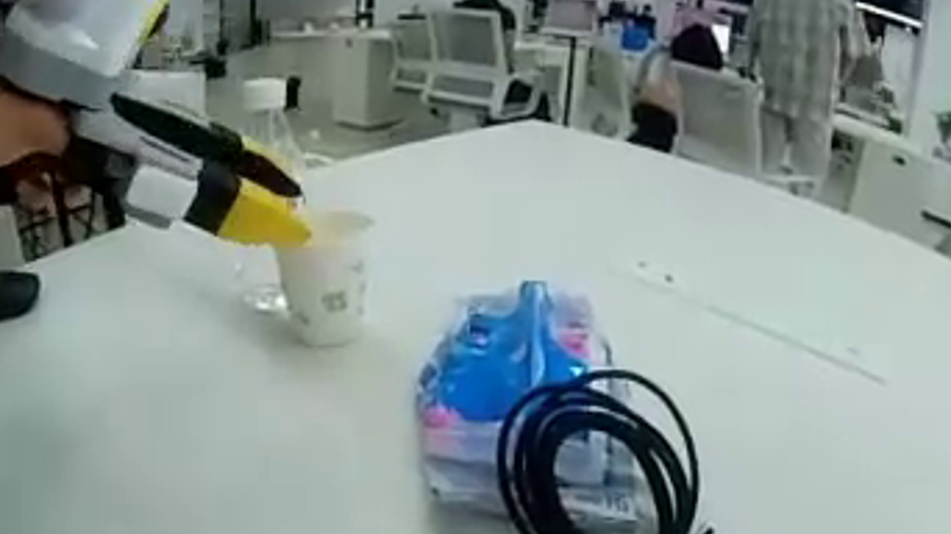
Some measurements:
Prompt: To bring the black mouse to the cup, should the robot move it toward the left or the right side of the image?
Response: right

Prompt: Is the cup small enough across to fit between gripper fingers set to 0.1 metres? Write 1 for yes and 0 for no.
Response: 1

